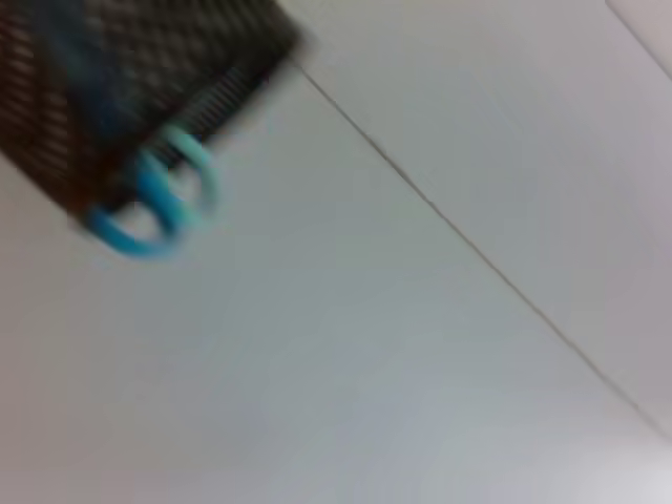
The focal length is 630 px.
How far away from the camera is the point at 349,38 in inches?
19.65

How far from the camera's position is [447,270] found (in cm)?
47.2

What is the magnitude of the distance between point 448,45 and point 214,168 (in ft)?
0.894

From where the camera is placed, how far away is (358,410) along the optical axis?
39.2cm

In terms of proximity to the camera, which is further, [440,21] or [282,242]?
[440,21]

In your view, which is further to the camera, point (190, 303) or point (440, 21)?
point (440, 21)

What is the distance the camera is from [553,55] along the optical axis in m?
0.635

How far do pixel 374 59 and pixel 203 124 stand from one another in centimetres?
32.4

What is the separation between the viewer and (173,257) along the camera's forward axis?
35.5 centimetres

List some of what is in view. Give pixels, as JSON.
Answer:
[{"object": "scissors", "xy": [159, 205]}]

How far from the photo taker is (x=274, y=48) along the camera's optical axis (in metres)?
0.158

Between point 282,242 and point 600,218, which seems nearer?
point 282,242

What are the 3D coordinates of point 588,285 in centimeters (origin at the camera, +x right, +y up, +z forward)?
(20.8, -2.6, 54.3)

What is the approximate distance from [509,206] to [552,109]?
135mm

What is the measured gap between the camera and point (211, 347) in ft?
1.149

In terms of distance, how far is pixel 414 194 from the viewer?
47.7cm

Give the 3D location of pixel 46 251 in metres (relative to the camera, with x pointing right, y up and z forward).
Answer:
(-0.148, 0.001, 0.321)

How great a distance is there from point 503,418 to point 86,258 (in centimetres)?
29.9
